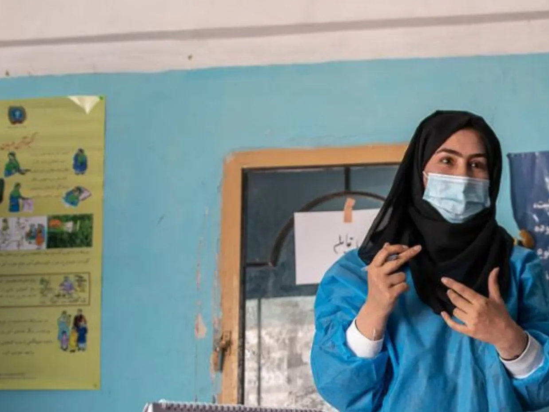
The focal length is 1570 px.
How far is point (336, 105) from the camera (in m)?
4.367
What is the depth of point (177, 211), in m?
4.398
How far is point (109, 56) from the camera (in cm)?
444.5
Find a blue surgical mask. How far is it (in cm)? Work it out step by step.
Location: (457, 196)
Endpoints: (423, 190), (489, 202)
Size in the image = √((489 - 423)² + (202 - 190)²) = 67 px
Real size ≈ 14.5 cm
Depth = focal length · real size / size in the image = 1570 · 14.5 / 67 = 339.8 cm
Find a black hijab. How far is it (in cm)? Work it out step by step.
Location: (434, 229)
Endpoints: (436, 112), (451, 312)
Size in the image = √((451 - 436)² + (312 - 112)²) = 201 px
Real size ≈ 43.0 cm
Depth = focal length · real size / size in the image = 1570 · 43.0 / 201 = 335.9 cm
